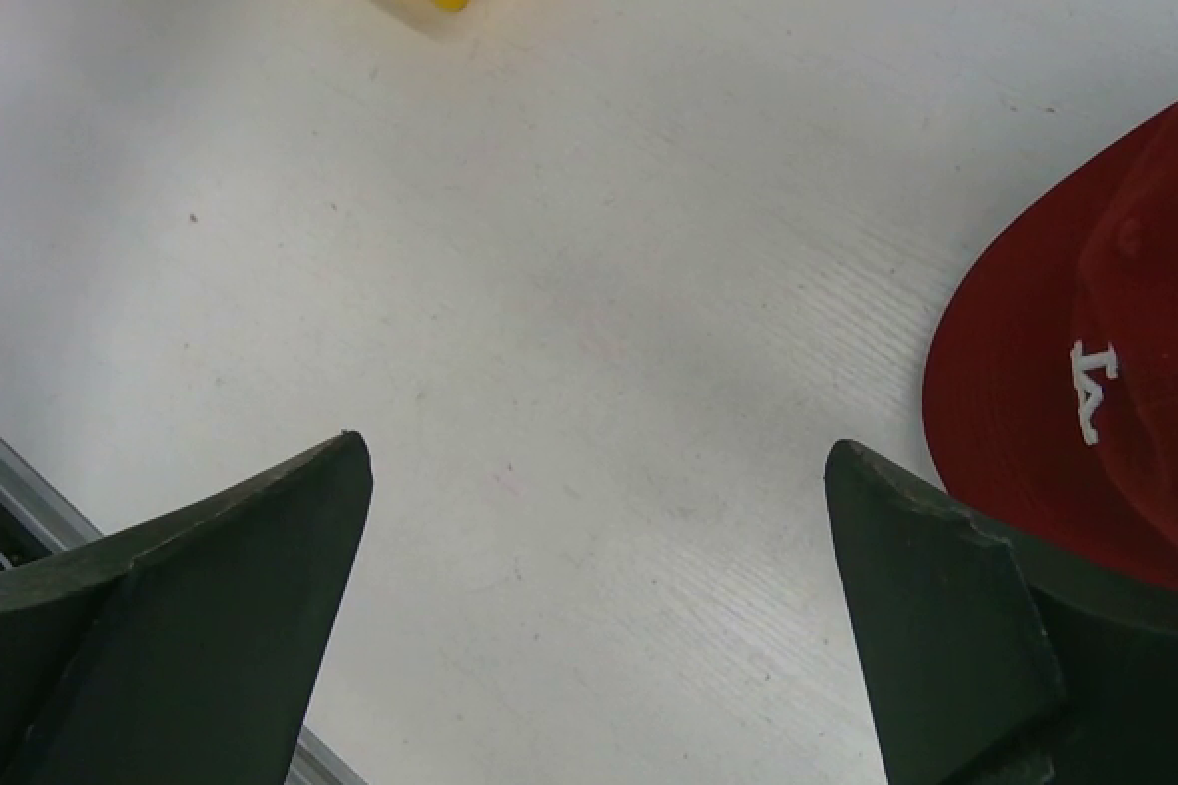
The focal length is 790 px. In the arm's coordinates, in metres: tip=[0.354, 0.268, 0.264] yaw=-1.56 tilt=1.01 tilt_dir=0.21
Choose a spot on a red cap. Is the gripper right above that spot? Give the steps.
Red cap: pixel (1095, 380)
Going straight down, the gripper lands at: (764, 448)
Offset right in the picture: about 0.110 m
Offset up in the picture: about 0.021 m
Picture right, in the arm's axes = (cos(yaw), sin(yaw)) = (cos(-1.56), sin(-1.56)) = (0.011, -1.000)
Picture up, in the arm's axes = (-sin(yaw), cos(yaw)) = (1.000, 0.011)
Move = offset right * picture right + offset up * picture up = 0.110 * (0.011, -1.000) + 0.021 * (1.000, 0.011) = (0.022, -0.110) m
Target = tip + move = (0.354, 0.268) + (0.022, -0.110) = (0.376, 0.158) m
Length of the move = sqrt(0.022^2 + (-0.110)^2) = 0.112 m
Lined up (within 0.02 m)? 0.112 >= 0.02, so no
